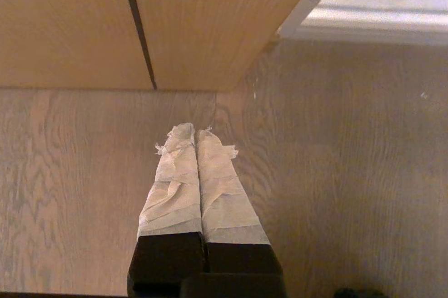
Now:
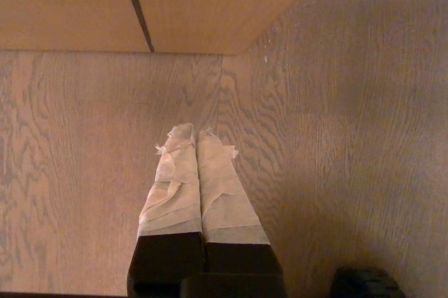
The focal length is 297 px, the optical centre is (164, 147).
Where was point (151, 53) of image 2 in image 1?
[154, 90]
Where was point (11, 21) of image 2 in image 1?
[39, 59]
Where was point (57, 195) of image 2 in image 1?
[64, 219]
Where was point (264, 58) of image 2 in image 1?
[253, 95]
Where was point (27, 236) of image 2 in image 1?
[33, 260]
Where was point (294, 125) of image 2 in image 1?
[283, 153]
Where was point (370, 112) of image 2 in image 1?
[351, 140]
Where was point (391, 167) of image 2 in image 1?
[376, 191]
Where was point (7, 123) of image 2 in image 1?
[22, 152]
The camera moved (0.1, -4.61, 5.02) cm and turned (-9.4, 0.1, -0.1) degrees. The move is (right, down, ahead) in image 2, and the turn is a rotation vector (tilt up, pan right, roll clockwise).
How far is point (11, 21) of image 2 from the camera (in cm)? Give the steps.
Same point in image 1: (39, 59)
Lens distortion: small
Corrected for the turn = (39, 59) rotated by (9.4, -0.1, 0.1) degrees = (30, 2)
Disparity in x = 30 - 11 = 19 px
Pixels from centre = 30 - 164 = -134 px
Depth = (focal length * move right - pixels from centre * move ahead) / disparity = (297 * 0.1 - (-134) * 5.02) / 19 = (29.7 - (-672.68)) / 19 = 702.38 / 19 = 37.0 cm
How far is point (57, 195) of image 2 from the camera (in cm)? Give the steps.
Same point in image 1: (64, 219)
Lens distortion: small
Corrected for the turn = (64, 219) rotated by (9.4, -0.1, 0.1) degrees = (66, 169)
Disparity in y = 169 - 195 = -26 px
Pixels from centre = 169 - 147 = 22 px
Depth = (focal length * move down - pixels from centre * move ahead) / disparity = (297 * (-4.61) - 22 * 5.02) / (-26) = (-1369.17 - 110.44) / (-26) = -1479.61 / (-26) = 56.9 cm
